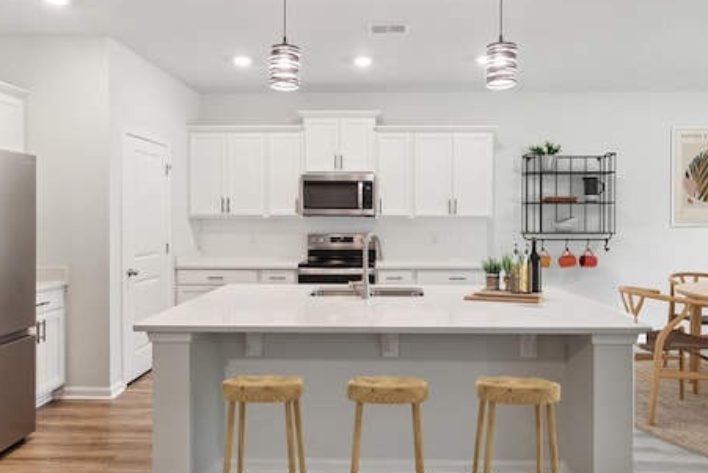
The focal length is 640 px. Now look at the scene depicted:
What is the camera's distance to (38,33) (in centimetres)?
443

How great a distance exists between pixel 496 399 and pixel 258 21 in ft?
9.69

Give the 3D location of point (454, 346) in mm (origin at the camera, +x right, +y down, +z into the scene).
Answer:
(476, 522, 2986)

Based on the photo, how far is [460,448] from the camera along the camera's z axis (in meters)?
2.99

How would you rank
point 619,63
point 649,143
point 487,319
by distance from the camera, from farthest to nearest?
point 649,143, point 619,63, point 487,319

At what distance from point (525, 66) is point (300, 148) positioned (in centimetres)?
214

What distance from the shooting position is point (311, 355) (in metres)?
3.00

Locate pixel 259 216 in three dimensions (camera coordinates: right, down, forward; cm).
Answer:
(-91, -19, 615)

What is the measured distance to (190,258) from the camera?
6.06 metres

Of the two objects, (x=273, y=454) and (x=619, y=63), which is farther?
(x=619, y=63)

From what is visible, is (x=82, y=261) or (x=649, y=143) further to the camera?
(x=649, y=143)

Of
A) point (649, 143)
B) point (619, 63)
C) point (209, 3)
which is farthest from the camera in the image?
point (649, 143)

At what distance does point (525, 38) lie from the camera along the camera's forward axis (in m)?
4.52

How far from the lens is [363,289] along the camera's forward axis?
329 cm

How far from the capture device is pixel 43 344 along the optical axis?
164 inches

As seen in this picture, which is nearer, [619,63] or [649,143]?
[619,63]

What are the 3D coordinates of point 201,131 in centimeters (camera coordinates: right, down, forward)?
(-145, -100, 613)

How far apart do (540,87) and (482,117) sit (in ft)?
1.99

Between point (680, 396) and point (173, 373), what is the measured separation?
3539 millimetres

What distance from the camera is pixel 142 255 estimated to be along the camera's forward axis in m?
5.08

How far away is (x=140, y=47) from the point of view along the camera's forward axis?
4.80m

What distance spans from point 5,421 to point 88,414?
2.57 ft

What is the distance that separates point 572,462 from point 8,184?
3157 mm
